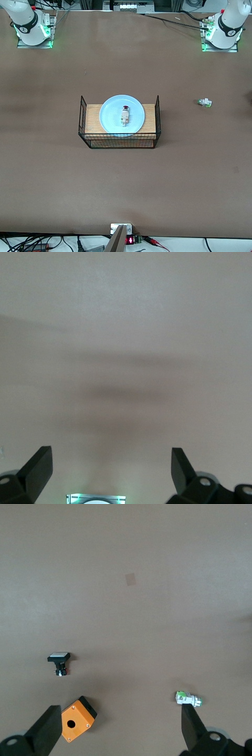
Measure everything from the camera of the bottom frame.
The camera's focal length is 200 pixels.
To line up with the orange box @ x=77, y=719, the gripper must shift left.
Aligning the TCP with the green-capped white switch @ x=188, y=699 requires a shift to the right.
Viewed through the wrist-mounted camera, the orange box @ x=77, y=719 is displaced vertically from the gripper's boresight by 7.2 in down.
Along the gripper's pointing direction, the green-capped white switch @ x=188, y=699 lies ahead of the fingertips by 13.3 in.
